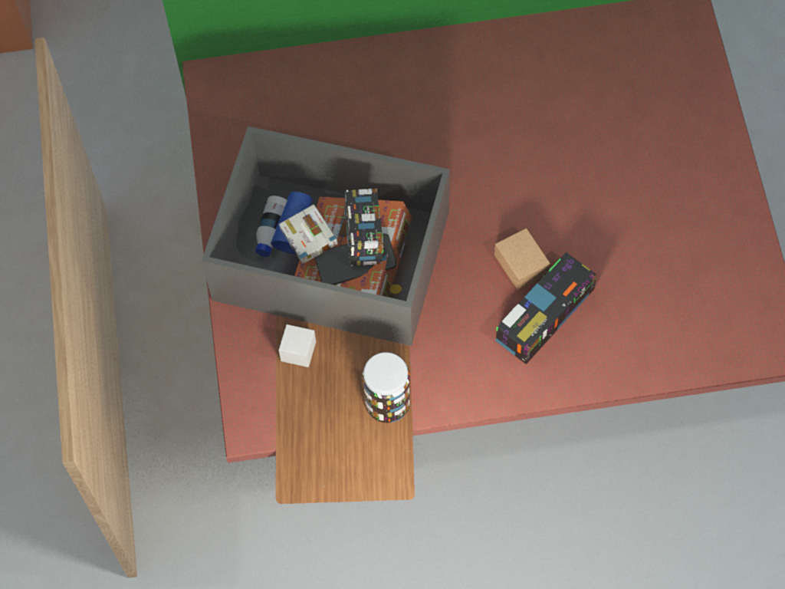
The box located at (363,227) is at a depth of 3.13 meters.
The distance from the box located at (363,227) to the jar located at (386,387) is 0.31 meters.
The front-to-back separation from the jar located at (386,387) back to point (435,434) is 0.76 meters.
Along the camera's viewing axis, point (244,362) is 3.22 meters out.
